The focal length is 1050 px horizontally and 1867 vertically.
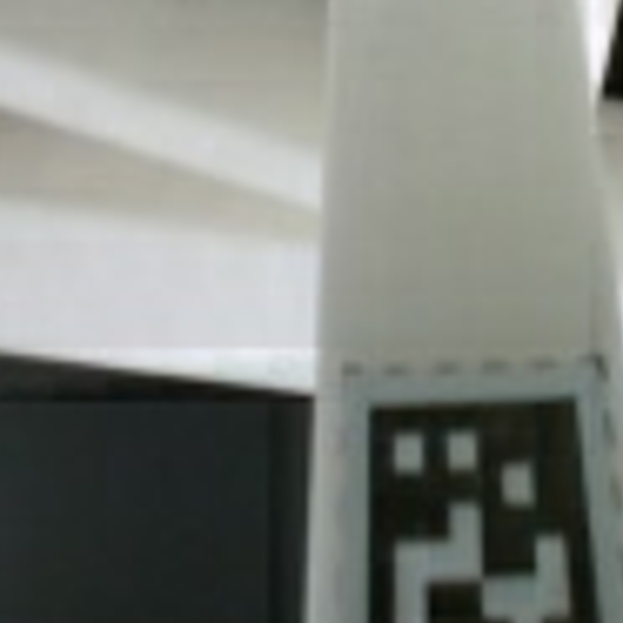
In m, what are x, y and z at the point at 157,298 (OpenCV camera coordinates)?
(-0.026, -0.001, 0.188)

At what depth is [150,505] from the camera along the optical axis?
25.7 centimetres

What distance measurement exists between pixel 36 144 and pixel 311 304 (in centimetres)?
4.9

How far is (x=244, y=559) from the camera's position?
10.29 inches

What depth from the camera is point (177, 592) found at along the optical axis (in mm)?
269

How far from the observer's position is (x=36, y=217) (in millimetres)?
185

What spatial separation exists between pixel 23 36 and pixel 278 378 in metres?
0.05

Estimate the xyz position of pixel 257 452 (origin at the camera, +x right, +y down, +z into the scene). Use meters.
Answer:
(-0.012, 0.018, 0.246)

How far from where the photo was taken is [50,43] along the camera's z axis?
0.18 meters

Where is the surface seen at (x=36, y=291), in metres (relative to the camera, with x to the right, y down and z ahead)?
(-0.047, -0.002, 0.191)

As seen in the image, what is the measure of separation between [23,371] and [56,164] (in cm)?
6.5

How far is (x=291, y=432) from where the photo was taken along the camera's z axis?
0.24 meters

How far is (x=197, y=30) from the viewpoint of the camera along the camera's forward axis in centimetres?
18.1

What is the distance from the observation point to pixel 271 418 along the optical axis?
241mm

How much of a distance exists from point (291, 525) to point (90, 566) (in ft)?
0.17

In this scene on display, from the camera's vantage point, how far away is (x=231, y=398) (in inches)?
9.45

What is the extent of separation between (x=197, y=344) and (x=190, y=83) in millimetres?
29
